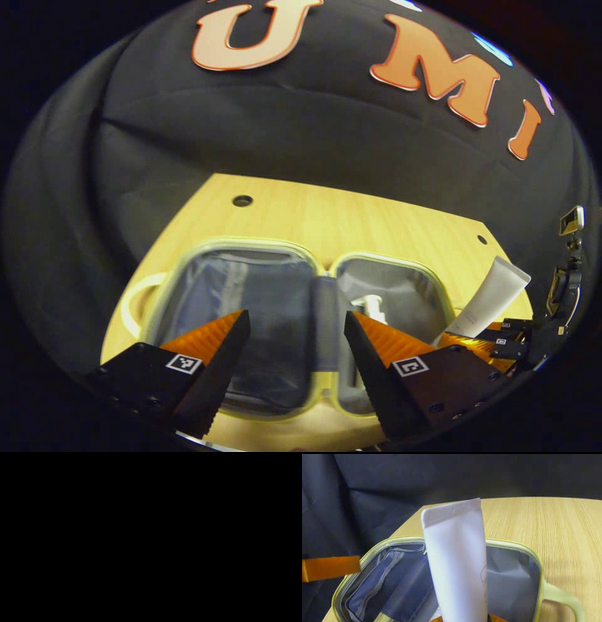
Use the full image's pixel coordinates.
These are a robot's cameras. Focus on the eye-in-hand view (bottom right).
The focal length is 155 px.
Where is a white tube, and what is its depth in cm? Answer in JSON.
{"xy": [457, 569], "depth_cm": 8.7}
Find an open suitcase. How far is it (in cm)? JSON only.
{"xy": [538, 564], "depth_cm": 21.1}
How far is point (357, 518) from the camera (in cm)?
74.0
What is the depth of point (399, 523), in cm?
78.1
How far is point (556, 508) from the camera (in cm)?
41.0
